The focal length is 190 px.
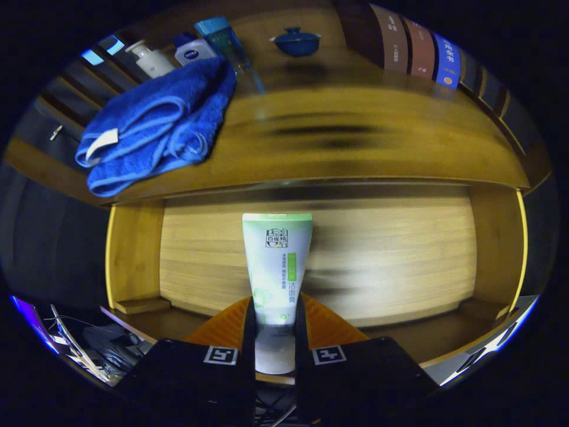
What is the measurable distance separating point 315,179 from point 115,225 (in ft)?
0.84

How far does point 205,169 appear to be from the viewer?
15.2cm

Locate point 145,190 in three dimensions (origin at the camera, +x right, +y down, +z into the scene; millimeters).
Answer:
(-145, -30, 165)

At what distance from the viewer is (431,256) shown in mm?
174

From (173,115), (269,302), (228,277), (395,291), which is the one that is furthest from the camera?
(228,277)

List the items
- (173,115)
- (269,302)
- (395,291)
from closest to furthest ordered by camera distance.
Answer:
1. (269,302)
2. (173,115)
3. (395,291)

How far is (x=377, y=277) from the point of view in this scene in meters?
0.18

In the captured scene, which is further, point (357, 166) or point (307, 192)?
point (307, 192)

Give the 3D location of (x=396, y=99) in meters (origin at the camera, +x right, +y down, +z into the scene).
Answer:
(0.113, -0.132, 0.137)

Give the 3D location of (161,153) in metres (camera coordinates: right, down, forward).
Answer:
(-0.109, -0.063, 0.142)

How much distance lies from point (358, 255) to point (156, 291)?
296mm

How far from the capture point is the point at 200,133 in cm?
14.9

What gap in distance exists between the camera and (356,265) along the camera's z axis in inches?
7.55

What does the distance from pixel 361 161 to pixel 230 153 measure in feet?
0.34

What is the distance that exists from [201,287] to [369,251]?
0.708 ft

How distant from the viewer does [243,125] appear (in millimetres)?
159

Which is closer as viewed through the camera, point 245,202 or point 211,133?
point 211,133

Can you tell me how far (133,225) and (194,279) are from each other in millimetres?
127

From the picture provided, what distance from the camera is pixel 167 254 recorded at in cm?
25.1

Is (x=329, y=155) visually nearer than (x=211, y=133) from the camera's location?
Yes

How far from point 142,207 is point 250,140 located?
0.679 feet

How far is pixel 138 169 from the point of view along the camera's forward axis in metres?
0.15

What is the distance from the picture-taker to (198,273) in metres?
0.23
